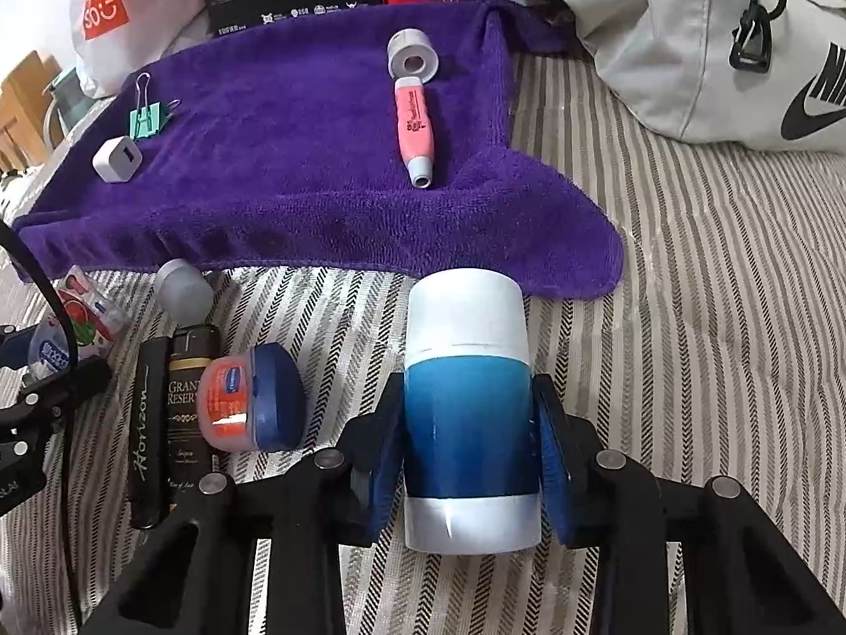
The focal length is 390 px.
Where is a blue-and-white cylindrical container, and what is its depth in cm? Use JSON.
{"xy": [470, 428], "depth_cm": 8.9}
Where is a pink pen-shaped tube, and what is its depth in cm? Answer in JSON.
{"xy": [414, 123], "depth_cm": 17.5}
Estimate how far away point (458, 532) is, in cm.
8.0
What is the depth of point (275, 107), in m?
0.21
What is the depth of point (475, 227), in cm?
12.1
